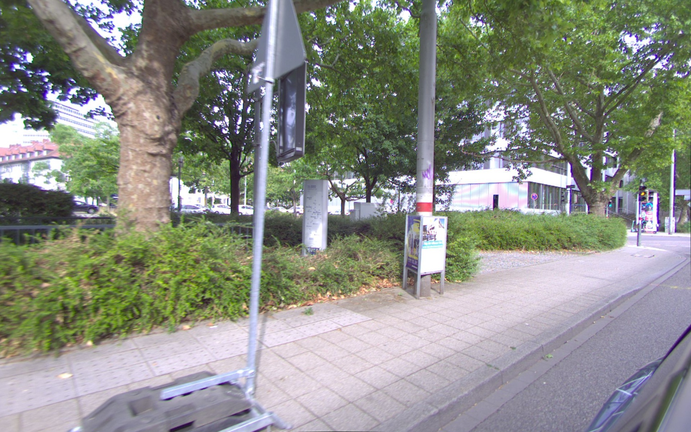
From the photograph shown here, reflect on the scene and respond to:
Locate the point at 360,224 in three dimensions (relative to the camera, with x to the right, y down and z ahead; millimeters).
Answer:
(768, 456, 13686)

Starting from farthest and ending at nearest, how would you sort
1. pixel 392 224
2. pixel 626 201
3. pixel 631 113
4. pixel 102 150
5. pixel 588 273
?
pixel 626 201 > pixel 102 150 > pixel 631 113 > pixel 588 273 > pixel 392 224

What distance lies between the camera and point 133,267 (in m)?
3.76

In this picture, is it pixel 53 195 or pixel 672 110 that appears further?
pixel 672 110

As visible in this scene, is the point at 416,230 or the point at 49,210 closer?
the point at 416,230

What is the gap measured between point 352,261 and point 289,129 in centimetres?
260

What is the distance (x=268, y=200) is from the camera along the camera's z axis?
2392 millimetres

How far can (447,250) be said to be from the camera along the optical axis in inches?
272

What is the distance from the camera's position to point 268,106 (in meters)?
2.37

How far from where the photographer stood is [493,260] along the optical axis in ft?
34.7

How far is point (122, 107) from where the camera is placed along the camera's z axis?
4.05 m

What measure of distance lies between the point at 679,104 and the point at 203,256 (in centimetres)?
1798

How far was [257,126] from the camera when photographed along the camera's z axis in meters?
7.06

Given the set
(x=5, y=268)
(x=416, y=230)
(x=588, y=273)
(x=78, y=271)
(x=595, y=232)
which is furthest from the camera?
(x=595, y=232)

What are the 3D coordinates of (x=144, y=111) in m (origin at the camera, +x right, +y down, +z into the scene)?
(-2.25, -1.11, 4.10)

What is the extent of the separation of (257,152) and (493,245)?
33.8 feet

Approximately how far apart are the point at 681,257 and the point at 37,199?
20983 mm

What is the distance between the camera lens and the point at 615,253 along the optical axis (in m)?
14.0

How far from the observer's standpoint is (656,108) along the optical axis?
15.8m

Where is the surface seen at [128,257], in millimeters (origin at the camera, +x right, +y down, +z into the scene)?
(-2197, 454, 3700)

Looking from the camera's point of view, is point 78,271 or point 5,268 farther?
point 78,271

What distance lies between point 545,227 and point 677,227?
3560cm

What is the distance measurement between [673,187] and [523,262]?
44.4 m
